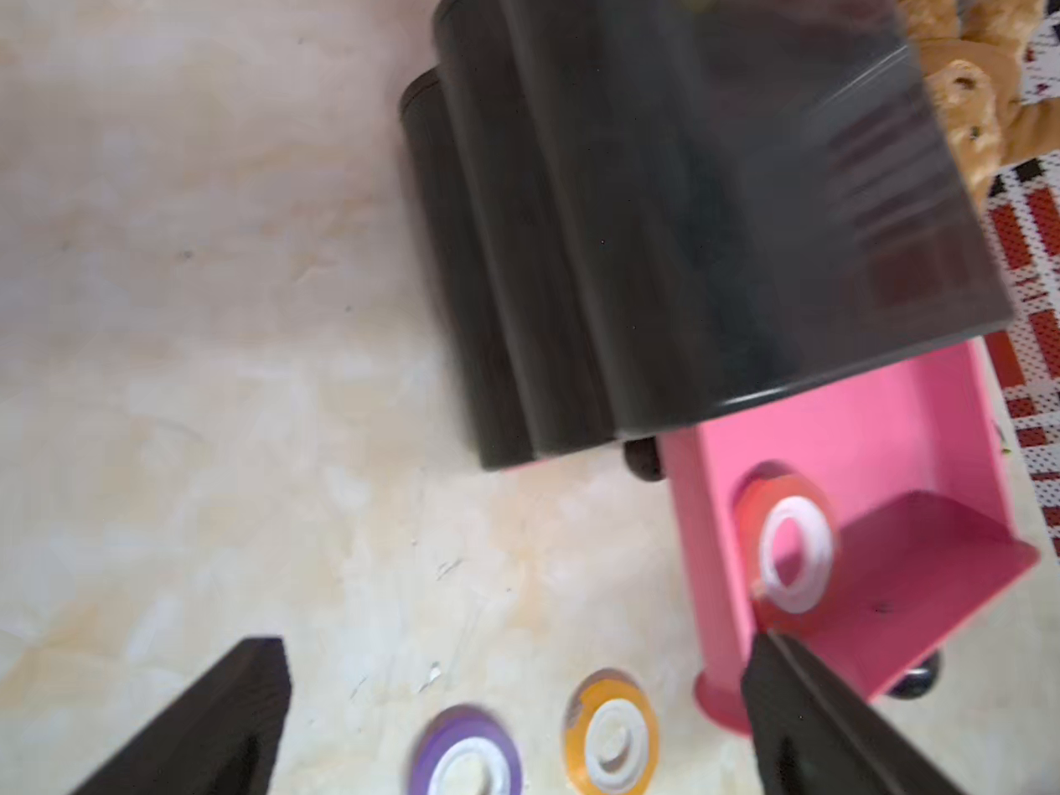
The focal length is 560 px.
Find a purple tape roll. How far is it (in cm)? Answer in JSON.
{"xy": [468, 731], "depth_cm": 26.2}
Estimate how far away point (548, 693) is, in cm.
28.9
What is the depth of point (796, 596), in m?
0.21
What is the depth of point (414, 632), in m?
0.27
